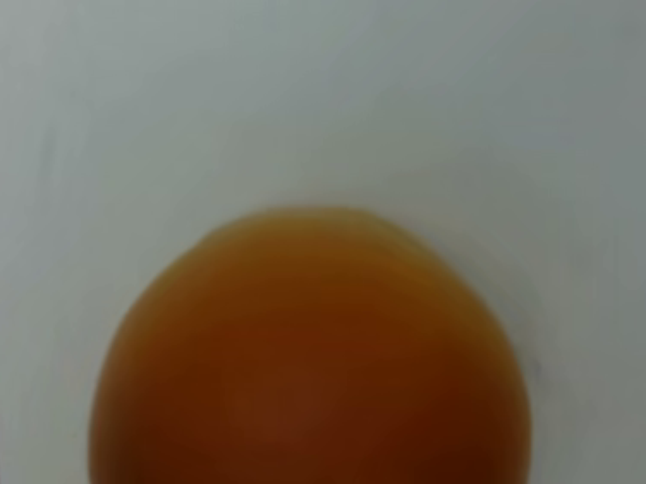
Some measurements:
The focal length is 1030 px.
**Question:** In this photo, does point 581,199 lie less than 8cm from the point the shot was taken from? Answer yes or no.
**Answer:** No

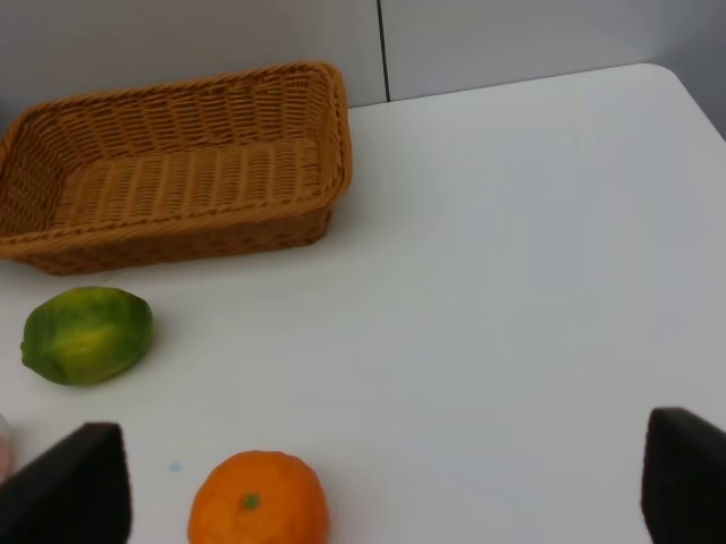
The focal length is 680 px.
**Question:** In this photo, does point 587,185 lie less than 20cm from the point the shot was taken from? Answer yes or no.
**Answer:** No

